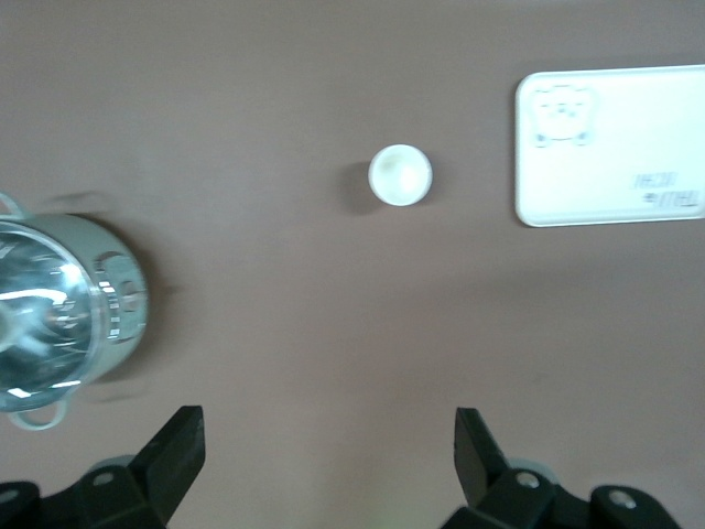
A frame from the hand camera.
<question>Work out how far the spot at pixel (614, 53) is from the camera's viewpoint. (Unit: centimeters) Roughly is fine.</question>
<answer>62</answer>
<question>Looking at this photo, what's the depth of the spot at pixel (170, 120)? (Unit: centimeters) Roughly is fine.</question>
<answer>62</answer>
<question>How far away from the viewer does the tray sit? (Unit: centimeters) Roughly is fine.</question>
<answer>63</answer>
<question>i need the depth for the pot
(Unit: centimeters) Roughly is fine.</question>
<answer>58</answer>
